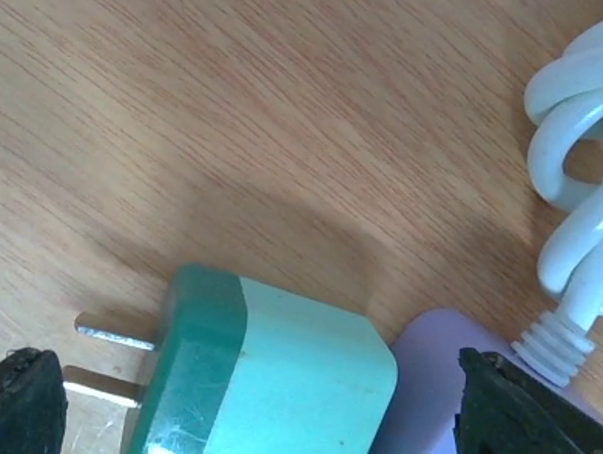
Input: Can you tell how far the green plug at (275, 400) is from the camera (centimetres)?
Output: Its depth is about 11.3 centimetres.
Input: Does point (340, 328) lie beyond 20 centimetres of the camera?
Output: no
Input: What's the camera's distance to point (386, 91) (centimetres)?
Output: Its depth is about 12.7 centimetres.
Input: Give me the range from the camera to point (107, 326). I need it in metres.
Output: 0.130 metres.
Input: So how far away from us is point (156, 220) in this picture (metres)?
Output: 0.126 metres, roughly.
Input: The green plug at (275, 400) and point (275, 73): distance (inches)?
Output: Close to 2.5 inches.
